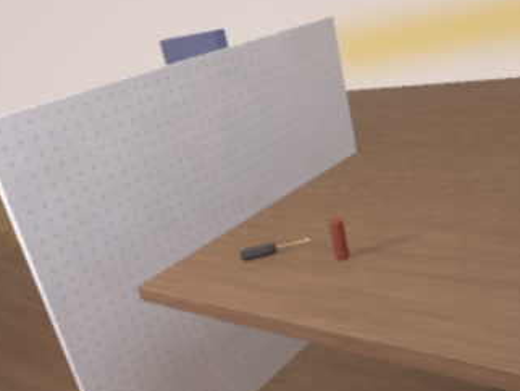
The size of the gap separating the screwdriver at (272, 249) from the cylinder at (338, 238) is 7.8 cm.
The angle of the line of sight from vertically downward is 72 degrees.
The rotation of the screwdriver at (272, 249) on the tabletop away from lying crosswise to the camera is 4 degrees.
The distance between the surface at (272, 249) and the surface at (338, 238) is 13.9 cm.
